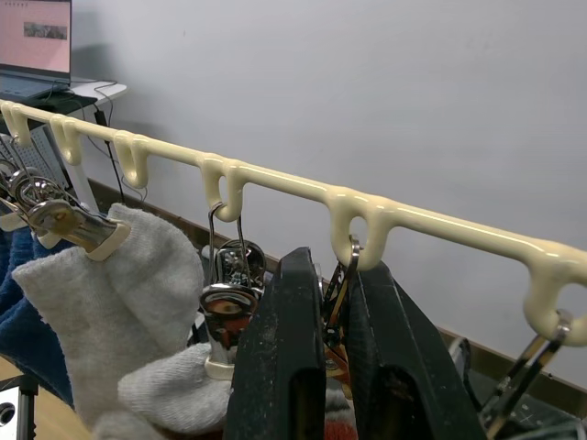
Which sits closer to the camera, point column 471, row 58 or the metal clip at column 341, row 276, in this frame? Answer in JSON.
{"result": "metal clip at column 341, row 276"}

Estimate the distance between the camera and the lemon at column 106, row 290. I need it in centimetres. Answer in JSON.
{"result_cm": null}

